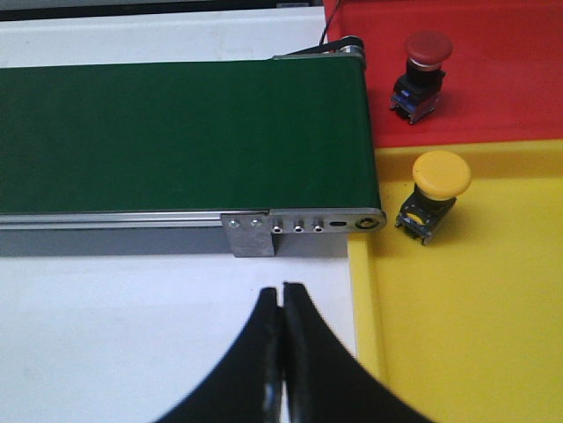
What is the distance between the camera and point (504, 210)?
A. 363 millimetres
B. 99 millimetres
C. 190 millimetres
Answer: A. 363 millimetres
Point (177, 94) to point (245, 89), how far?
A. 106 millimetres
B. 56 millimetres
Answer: B. 56 millimetres
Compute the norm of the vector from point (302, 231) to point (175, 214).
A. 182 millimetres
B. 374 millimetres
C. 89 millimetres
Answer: C. 89 millimetres
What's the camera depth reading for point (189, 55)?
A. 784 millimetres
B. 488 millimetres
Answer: B. 488 millimetres
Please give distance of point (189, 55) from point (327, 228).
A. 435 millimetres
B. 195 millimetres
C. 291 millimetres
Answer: C. 291 millimetres
